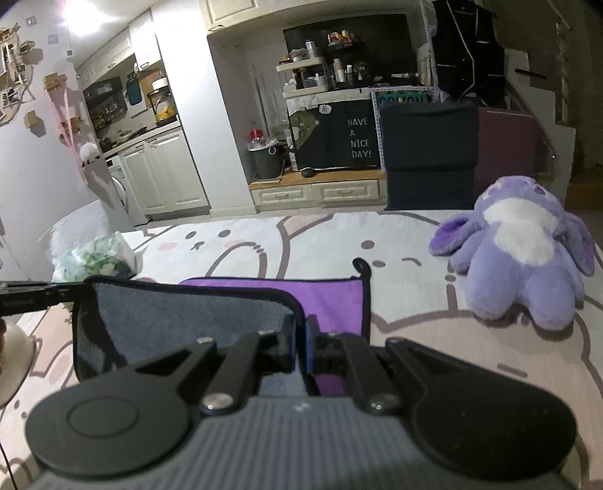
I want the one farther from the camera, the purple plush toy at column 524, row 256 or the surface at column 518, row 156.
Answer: The farther one is the surface at column 518, row 156.
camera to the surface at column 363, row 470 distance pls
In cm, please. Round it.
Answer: Roughly 4 centimeters from the viewpoint.
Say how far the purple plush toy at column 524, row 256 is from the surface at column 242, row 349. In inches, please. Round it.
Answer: My estimate is 11 inches.
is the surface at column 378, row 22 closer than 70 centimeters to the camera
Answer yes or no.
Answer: No.
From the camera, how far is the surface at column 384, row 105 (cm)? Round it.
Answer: Its depth is about 85 centimeters.
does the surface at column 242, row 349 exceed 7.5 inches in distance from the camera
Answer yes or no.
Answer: No.
